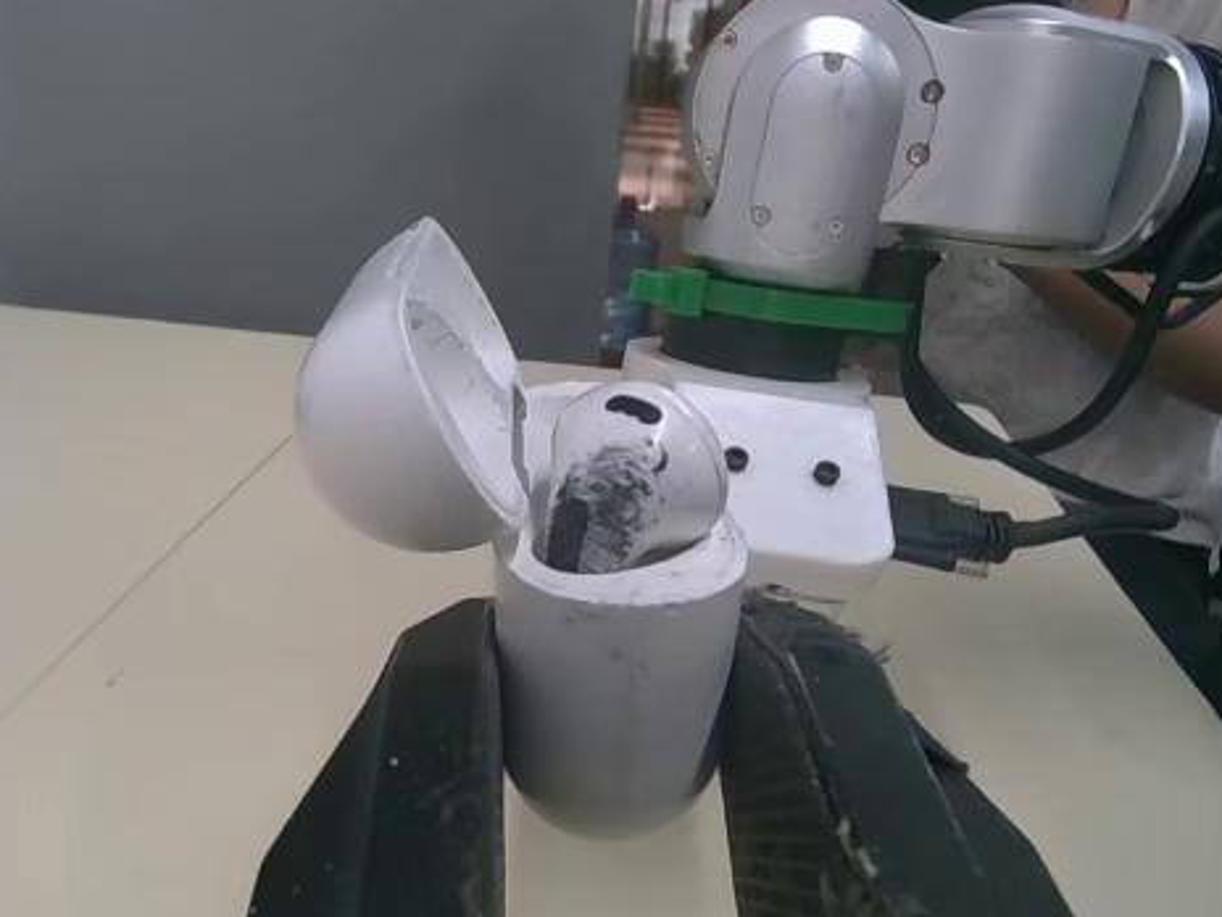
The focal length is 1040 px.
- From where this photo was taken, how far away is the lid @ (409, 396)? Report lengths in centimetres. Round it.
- 7 centimetres from the camera.
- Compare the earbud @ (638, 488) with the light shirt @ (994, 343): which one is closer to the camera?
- It looks like the earbud is nearer.
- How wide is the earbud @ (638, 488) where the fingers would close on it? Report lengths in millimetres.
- Somewhere near 14 millimetres.
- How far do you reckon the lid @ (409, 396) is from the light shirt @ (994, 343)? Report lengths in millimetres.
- It comes to 916 millimetres.
